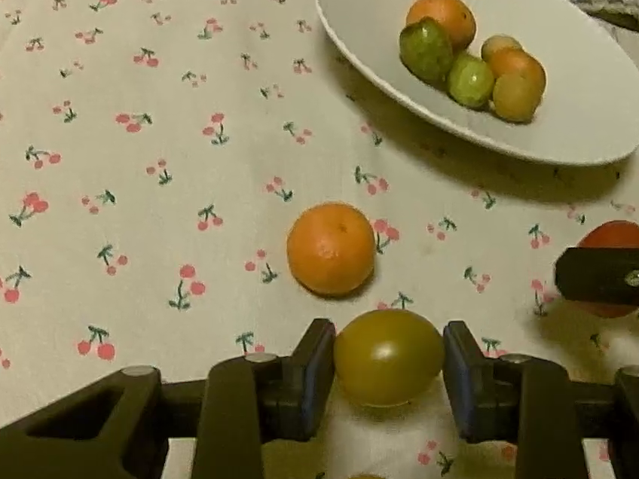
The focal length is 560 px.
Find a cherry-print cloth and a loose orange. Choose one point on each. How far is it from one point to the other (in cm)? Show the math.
Cherry-print cloth: at (21, 147), depth: about 21.2 cm
Loose orange: at (331, 249), depth: about 20.3 cm
Gap in the image plane: about 15.0 cm
Depth gap = 21.2 - 20.3 = 0.9 cm
Distance = sqrt(gap in the image plane^2 + depth gap^2) = sqrt(15.0^2 + 0.9^2) = 15.0 cm
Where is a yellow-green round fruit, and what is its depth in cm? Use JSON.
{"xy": [388, 356], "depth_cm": 14.5}
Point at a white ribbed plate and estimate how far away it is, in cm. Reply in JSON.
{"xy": [579, 132], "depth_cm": 29.9}
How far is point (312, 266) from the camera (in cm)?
20.3
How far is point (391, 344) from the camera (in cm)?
14.6
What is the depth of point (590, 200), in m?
0.30
